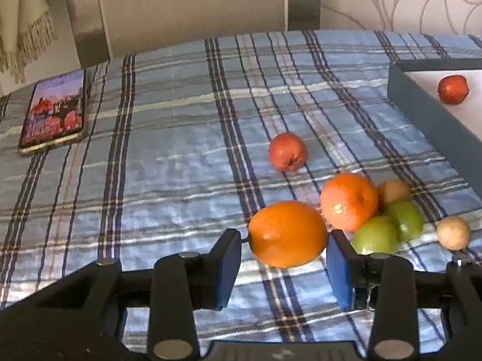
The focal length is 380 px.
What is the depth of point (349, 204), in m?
0.234
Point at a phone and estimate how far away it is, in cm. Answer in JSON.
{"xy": [55, 111], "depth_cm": 36.0}
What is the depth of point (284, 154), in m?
0.286
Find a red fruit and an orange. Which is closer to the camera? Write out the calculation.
Red fruit: at (286, 150), depth ≈ 28.5 cm
Orange: at (289, 231), depth ≈ 14.4 cm
Compare the depths: 14.4 < 28.5
Closer: orange
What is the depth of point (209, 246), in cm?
23.8
